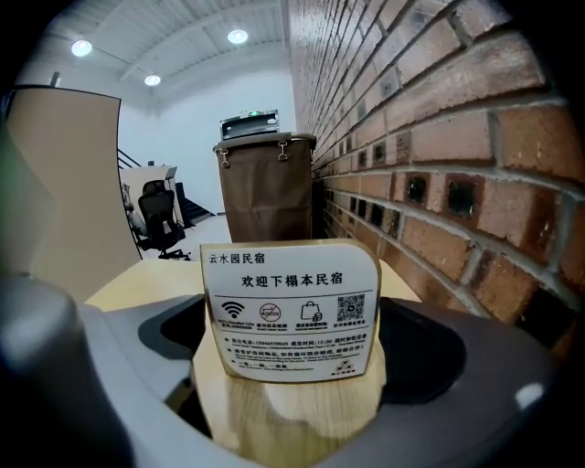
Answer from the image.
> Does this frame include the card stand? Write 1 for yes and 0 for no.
1
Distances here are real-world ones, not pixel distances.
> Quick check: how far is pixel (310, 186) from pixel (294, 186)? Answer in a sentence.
Pixel (310, 186) and pixel (294, 186) sit about 6.2 centimetres from each other.
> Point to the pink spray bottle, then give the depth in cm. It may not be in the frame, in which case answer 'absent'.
absent
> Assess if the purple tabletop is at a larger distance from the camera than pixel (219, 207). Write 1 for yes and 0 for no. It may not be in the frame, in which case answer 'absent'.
absent
